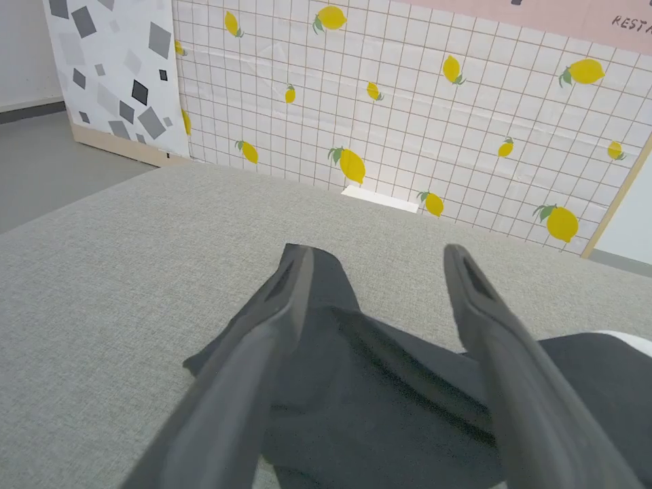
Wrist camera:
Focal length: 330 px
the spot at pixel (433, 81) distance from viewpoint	74.2cm
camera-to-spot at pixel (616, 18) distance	55.3cm
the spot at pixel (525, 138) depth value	72.1cm
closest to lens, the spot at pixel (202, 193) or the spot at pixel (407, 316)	the spot at pixel (407, 316)
